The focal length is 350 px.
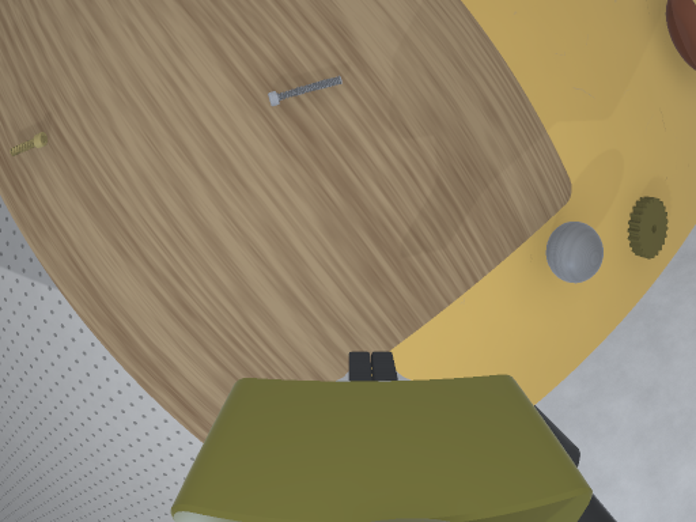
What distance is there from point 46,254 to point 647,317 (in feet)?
2.44

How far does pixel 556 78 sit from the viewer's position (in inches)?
7.34

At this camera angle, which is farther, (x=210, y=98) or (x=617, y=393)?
(x=617, y=393)

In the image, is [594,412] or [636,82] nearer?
[636,82]

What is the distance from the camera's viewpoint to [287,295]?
0.20 metres

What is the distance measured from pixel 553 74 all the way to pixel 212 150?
0.22 meters

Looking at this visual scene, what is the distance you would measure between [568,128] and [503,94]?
5.8 cm

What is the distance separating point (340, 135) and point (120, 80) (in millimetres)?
135

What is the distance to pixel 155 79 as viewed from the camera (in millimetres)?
157

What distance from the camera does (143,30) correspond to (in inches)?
5.84

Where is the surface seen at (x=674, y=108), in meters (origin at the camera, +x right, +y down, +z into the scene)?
(0.309, -0.144, 0.204)

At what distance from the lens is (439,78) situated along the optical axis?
0.18 meters

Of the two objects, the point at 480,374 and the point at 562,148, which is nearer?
the point at 562,148

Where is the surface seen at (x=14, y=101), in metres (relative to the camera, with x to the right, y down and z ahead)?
(-0.224, -0.107, 0.140)

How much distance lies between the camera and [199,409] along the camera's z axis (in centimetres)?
20.5

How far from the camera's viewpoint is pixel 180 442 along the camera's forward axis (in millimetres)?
887

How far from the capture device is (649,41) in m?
0.19
